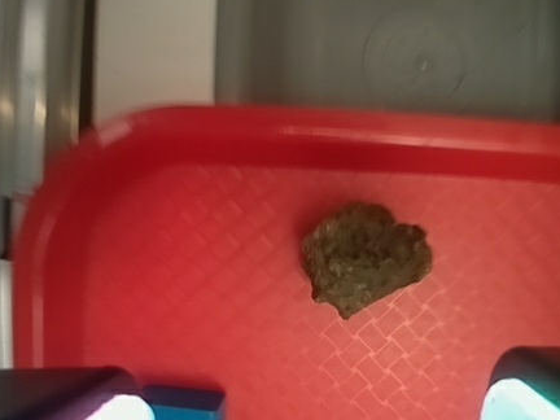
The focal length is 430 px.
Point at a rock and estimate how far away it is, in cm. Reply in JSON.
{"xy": [364, 258], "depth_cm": 13.5}
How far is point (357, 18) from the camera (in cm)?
17.1
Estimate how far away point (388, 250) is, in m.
0.135
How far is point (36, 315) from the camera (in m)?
0.147
